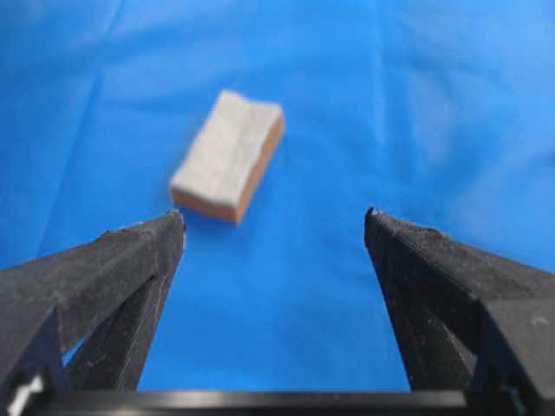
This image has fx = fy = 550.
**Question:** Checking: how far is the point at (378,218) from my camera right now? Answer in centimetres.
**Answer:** Approximately 15.3 centimetres.

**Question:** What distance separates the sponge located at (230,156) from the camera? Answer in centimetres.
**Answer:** Close to 44.0 centimetres.

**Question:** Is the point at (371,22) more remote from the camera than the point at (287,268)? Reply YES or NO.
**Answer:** YES

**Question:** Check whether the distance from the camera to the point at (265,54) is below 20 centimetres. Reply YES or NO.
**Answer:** NO

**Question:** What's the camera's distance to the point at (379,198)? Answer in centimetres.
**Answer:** 45.2 centimetres from the camera.

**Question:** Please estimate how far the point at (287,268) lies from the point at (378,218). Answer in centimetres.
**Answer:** That's roughly 26.5 centimetres.

